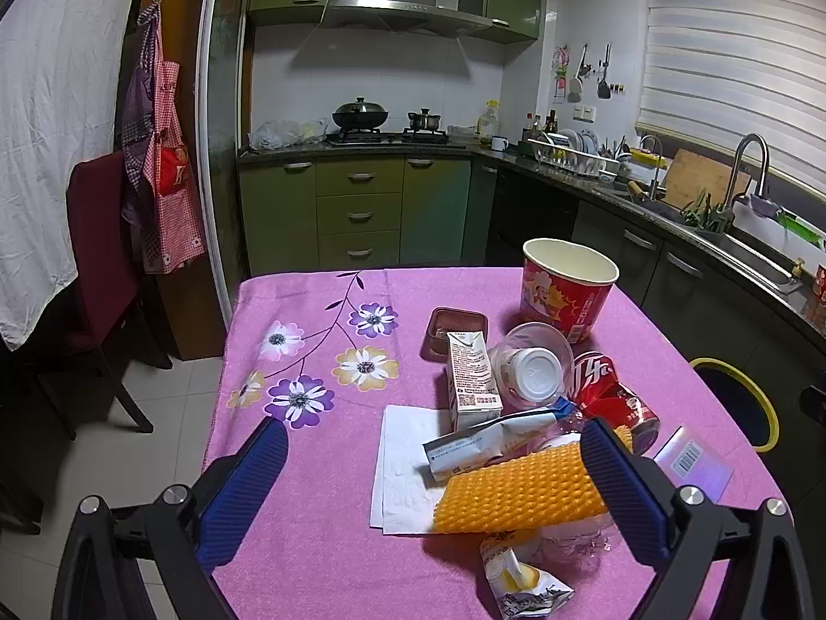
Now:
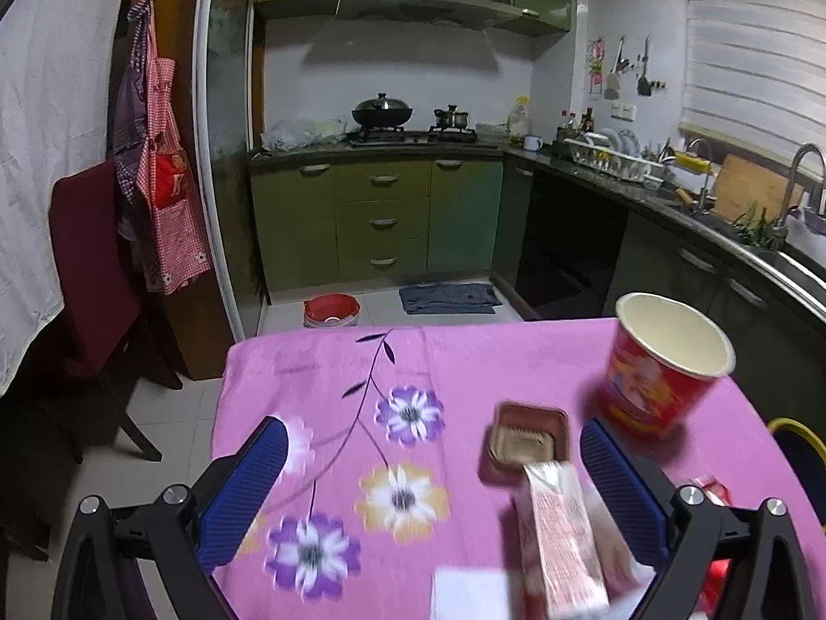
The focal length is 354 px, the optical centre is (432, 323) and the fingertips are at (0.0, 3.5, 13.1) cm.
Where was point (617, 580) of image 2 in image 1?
[512, 398]
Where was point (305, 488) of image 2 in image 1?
[296, 362]
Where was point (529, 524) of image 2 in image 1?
[450, 369]
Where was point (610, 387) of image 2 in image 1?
[524, 304]
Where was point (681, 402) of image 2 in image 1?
[575, 307]
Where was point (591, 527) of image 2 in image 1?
[490, 364]
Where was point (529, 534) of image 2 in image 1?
[450, 377]
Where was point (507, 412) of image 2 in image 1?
[442, 315]
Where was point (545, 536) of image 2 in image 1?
[458, 367]
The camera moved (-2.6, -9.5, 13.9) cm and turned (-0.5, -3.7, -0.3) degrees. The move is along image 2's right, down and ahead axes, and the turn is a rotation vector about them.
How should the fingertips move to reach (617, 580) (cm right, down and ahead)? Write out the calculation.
Same point in image 1: (512, 398)
Lens distortion: too large to triangulate
Depth ≈ 14.8 cm
Right of the camera ≈ 11.0 cm
Down from the camera ≈ 15.4 cm
Offset = (right, down, depth) − fingertips = (11.0, 15.4, 14.8) − (0.0, 3.5, 13.1) = (11.0, 11.9, 1.7) cm
Would closing now pinch that exact spot? no
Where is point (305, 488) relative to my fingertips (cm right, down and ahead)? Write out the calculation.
Same point in image 1: (296, 362)
Lens distortion: too large to triangulate
Depth ≈ 25.5 cm
Right of the camera ≈ -10.5 cm
Down from the camera ≈ 13.6 cm
Offset = (right, down, depth) − fingertips = (-10.5, 13.6, 25.5) − (0.0, 3.5, 13.1) = (-10.5, 10.1, 12.4) cm
Would closing now pinch that exact spot? no
